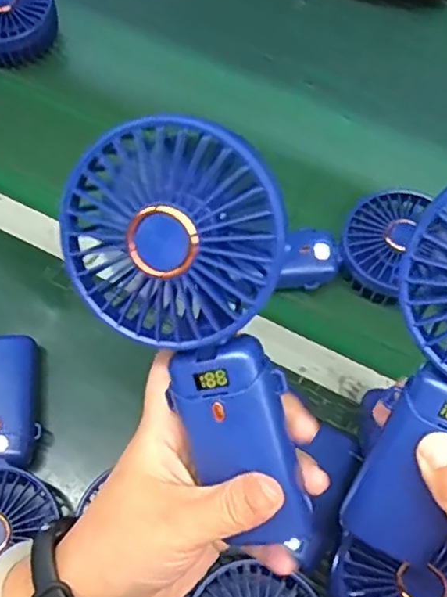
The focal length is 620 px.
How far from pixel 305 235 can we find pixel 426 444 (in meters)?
0.270

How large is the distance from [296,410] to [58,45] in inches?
18.70

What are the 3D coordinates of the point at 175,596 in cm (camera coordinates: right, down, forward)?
(-2.3, 14.3, 28.7)

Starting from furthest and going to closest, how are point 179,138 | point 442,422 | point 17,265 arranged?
point 17,265 → point 442,422 → point 179,138

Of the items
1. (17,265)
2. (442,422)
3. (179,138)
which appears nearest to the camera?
(179,138)

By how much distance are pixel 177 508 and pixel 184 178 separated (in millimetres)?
134

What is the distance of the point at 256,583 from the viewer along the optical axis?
15.56 inches

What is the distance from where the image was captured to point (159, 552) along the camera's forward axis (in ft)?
0.824

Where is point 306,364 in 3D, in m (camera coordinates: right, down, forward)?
(0.062, 0.052, 0.480)

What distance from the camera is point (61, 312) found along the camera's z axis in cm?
47.7

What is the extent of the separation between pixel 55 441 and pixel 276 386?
0.816ft

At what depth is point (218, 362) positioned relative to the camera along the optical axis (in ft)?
0.837

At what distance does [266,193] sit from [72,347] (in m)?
0.291

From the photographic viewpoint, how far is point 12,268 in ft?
1.587

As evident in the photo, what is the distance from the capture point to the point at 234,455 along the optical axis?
26.4cm

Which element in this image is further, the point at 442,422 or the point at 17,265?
the point at 17,265

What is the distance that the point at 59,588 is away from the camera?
0.868 ft

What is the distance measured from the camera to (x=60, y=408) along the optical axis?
1.497ft

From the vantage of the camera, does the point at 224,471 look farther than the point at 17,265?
No

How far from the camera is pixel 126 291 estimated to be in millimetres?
248

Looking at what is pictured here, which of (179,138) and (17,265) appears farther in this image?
(17,265)

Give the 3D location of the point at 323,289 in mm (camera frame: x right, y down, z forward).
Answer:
(79, -5, 513)

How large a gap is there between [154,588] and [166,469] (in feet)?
0.175
